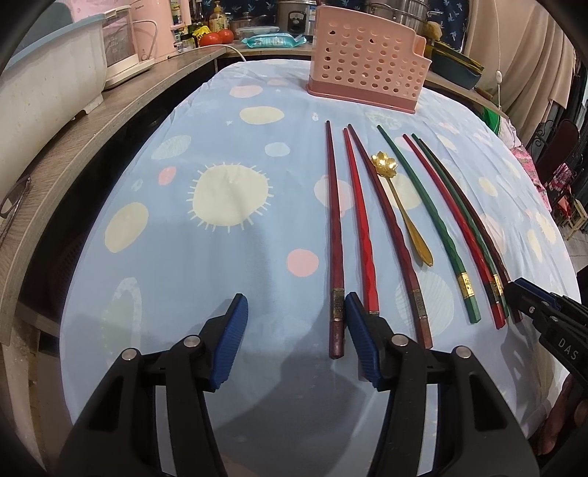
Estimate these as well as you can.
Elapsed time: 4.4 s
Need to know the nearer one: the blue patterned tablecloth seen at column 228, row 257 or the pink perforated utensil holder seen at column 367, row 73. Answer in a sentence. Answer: The blue patterned tablecloth is closest.
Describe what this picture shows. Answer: Black robotic grippers reach over a table with a light blue spotted cloth, where several red, green and dark chopsticks and a gold spoon lie in front of a pink perforated holder.
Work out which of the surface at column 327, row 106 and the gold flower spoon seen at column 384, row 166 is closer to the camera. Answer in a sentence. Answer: The gold flower spoon seen at column 384, row 166 is in front.
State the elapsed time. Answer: The elapsed time is 4.4 s.
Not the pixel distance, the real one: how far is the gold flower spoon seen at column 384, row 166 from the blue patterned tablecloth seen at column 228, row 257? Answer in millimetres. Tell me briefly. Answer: 155 mm
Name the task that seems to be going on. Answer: Picking up chopsticks
